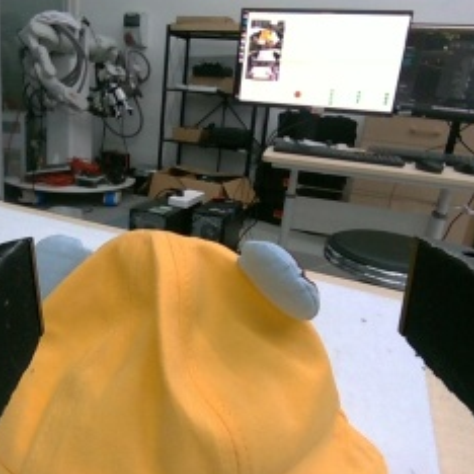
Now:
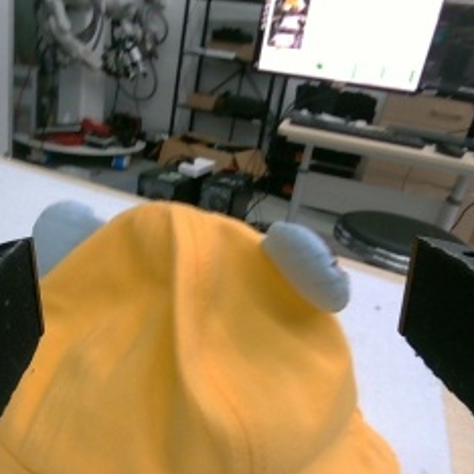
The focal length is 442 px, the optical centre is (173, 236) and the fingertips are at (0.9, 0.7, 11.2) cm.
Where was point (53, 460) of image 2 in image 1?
out of view
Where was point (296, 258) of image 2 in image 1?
[267, 271]
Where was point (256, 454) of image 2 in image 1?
[242, 456]
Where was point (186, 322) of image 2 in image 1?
[170, 337]
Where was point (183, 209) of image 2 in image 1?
[163, 234]
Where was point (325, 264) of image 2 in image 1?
[293, 274]
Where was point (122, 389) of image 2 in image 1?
[115, 405]
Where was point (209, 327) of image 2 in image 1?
[193, 341]
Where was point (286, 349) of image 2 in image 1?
[267, 358]
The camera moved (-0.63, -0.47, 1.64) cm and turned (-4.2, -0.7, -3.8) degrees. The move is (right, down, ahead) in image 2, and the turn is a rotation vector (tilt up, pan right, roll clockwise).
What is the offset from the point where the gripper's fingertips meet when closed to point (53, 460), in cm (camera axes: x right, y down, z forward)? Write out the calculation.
Match in image 1: out of view, so can't triangulate
Depth ≈ 16.0 cm
Right of the camera = (x − centre x) × depth / focal length = (53 − 173) × 16.0 / 442 = -4.3 cm
Down from the camera = (y − centre y) × depth / focal length = (460 − 236) × 16.0 / 442 = 8.1 cm
Offset = (right, down, depth) − fingertips = (-4.3, 8.1, 16.0) − (0.9, 0.7, 11.2) = (-5.2, 7.4, 4.8) cm
Between the fingers? no
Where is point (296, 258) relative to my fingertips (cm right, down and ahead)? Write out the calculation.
Match in image 1: (267, 271)
Lens distortion: small
With the camera's turn undone = (267, 271) rotated by (4.2, 0.7, 3.8) degrees = (271, 245)
Shift in x = 271 − 296 = -25 px
Pixels from centre = 271 − 173 = 98 px
Depth = (focal length × move right − pixels from centre × move ahead) / shift = (442 × (-0.63) − 98 × 1.64) / (-25) = (-278.46 − 160.72) / (-25) = -439.18 / (-25) = 17.6 cm
Right of the camera = (x − centre x) × depth / focal length = (296 − 173) × 17.6 / 442 = 4.9 cm
Down from the camera = (y − centre y) × depth / focal length = (258 − 236) × 17.6 / 442 = 0.9 cm
Offset = (right, down, depth) − fingertips = (4.9, 0.9, 17.6) − (0.9, 0.7, 11.2) = (4.0, 0.2, 6.4) cm
Between the fingers? no
